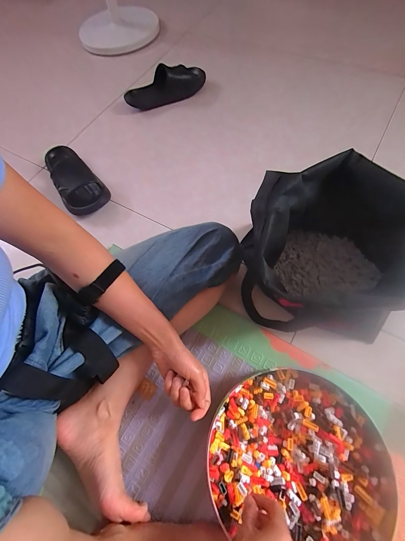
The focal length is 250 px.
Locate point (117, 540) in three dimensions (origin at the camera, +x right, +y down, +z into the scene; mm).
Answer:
(-102, 324, 298)

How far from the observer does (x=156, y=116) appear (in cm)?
81.2

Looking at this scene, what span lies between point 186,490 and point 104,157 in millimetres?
824

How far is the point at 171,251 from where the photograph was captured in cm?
40.8

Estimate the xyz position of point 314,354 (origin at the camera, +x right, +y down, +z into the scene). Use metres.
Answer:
(0.205, 0.153, 0.455)

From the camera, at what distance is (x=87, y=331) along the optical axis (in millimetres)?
369

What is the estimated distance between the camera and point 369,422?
36.9 centimetres

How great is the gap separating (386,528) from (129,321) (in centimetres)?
43.4

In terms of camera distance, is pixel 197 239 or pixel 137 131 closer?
pixel 197 239

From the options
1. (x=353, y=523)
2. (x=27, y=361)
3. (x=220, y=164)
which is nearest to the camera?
(x=27, y=361)

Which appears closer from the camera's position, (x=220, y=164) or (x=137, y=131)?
(x=220, y=164)

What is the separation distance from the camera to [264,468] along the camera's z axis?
1.193ft

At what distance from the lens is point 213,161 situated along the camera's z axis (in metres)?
0.693

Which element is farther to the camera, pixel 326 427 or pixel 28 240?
pixel 326 427

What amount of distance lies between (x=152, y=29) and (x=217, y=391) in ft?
4.434

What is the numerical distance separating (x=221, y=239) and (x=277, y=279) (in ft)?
0.468

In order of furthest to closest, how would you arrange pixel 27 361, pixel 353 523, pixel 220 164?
pixel 220 164, pixel 353 523, pixel 27 361

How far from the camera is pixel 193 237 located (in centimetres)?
41.5

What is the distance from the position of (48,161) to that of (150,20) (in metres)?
0.856

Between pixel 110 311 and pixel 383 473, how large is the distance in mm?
445

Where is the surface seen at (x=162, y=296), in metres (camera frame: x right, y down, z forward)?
(-0.064, 0.041, 0.390)

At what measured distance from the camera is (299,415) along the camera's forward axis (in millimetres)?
388

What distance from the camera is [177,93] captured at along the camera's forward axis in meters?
0.787
